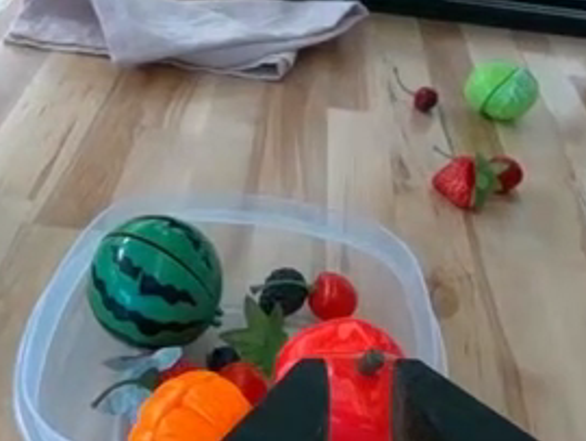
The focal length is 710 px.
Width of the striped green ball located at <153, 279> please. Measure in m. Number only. 0.060
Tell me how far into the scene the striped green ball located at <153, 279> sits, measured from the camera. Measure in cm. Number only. 31.2
